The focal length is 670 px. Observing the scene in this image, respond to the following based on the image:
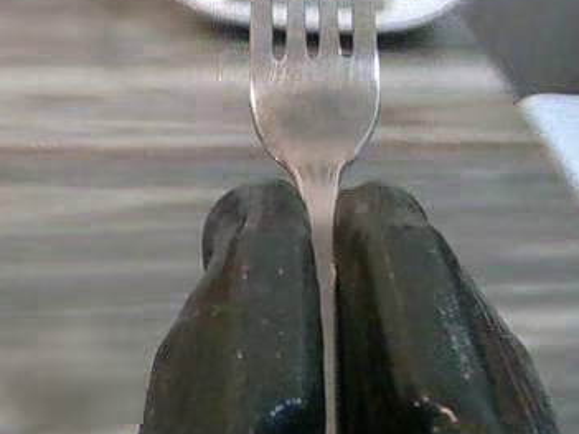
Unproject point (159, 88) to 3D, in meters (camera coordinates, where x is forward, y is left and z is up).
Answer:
(0.429, 0.086, 0.084)

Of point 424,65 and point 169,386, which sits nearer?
point 169,386

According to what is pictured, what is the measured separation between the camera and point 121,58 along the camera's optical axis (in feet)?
1.549

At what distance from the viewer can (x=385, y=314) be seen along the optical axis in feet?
0.222

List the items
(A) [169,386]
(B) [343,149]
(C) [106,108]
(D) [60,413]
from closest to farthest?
(A) [169,386] < (B) [343,149] < (D) [60,413] < (C) [106,108]

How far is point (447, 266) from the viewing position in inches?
2.93

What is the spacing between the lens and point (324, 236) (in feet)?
0.340

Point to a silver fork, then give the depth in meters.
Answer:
(317, 113), 0.118 meters

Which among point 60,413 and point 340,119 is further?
point 60,413

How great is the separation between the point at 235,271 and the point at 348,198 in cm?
2.5

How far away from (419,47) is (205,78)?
176mm

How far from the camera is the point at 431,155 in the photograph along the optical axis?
1.197 feet

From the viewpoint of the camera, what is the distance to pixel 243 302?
0.068 metres

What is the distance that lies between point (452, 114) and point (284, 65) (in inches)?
12.19

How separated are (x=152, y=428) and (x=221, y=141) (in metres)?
0.314

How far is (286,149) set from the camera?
0.115m

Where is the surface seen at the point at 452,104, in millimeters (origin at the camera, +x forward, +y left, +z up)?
(426, -103, 72)

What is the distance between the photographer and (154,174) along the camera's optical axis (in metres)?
0.333
